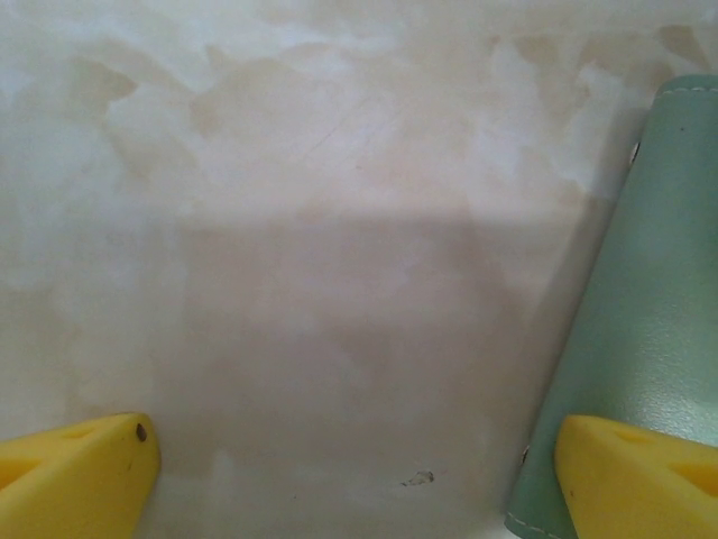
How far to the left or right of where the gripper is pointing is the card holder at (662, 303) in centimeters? 6.3 centimetres to the right
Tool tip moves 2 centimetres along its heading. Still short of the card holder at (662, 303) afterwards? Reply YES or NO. NO
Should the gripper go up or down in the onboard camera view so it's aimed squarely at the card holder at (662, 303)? Up
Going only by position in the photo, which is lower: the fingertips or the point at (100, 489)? The point at (100, 489)
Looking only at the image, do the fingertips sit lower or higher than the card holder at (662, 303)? Lower
